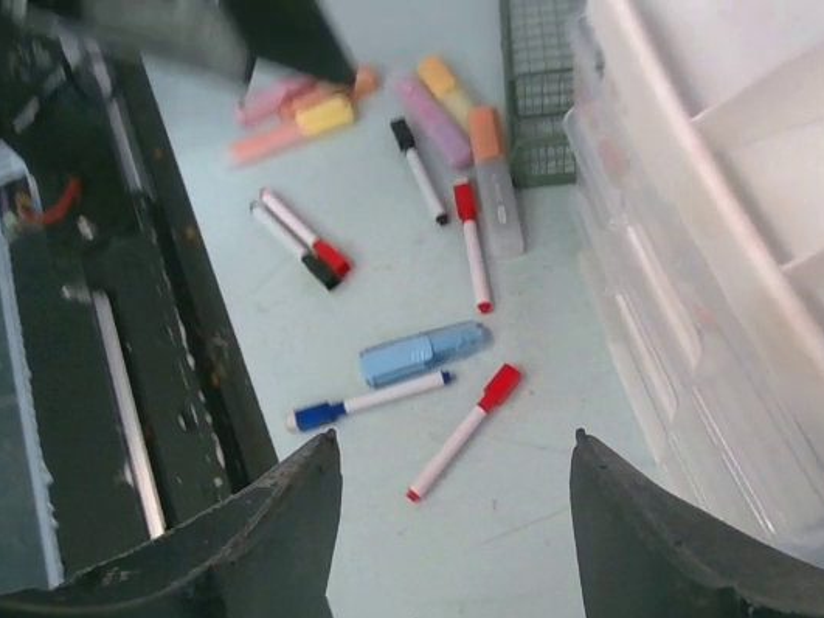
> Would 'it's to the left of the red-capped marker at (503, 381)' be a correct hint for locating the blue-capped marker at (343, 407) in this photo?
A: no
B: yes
B: yes
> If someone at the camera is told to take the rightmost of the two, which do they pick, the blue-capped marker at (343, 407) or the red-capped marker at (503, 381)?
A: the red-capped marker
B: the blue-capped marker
A: the red-capped marker
